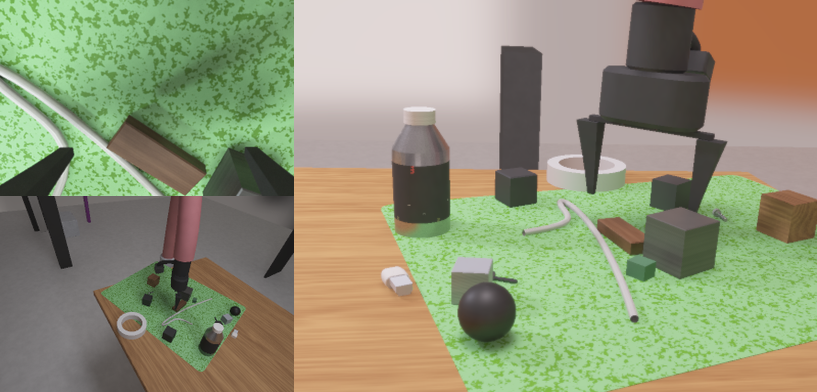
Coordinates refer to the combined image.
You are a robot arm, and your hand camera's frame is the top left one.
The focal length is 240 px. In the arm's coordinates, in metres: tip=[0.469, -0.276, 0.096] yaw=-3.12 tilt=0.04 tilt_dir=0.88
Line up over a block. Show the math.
Block: at (156, 156)
Going straight down, the gripper lands at: (163, 125)
Error right in the image ≈ -0.004 m
Error up in the image ≈ -0.018 m
Image right, in the arm's axes = (cos(yaw), sin(yaw)) = (cos(-3.12), sin(-3.12)) = (-1.000, -0.022)
Image up, in the arm's axes = (-sin(yaw), cos(yaw)) = (0.022, -1.000)
Move = error right × image right + error up × image up = -0.004 × (-1.000, -0.022) + (-0.018) × (0.022, -1.000) = (0.004, 0.018) m
Target = tip + move = (0.469, -0.276) + (0.004, 0.018) = (0.473, -0.258) m
Distance to move = √(0.004² + 0.018²) = 0.018 m
Already lined up (within 0.02 m)? 0.018 < 0.02, so yes
